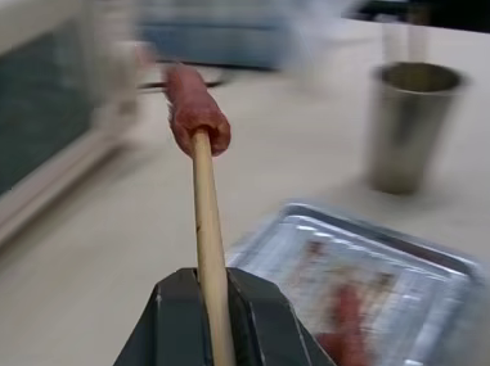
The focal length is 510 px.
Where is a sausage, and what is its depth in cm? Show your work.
Location: (194, 111)
Opposite edges: (170, 122), (214, 100)
Apparent size = √((214 − 170)² + (122 − 100)²) = 49 px
Real size ≈ 1.4 cm
Distance = focal length × real size / apparent size = 510 × 1.4 / 49 = 14.6 cm
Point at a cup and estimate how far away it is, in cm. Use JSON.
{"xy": [414, 94], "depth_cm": 33.9}
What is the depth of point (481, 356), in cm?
25.8
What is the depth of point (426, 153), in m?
0.37
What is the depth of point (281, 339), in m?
0.07
